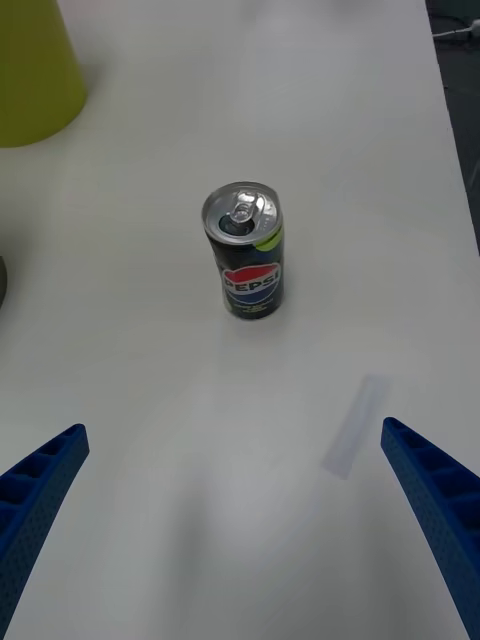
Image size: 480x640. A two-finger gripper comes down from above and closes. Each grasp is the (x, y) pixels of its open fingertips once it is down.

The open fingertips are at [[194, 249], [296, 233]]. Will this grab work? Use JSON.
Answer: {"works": true}

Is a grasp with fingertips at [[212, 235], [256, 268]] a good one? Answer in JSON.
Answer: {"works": false, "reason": "too_narrow"}

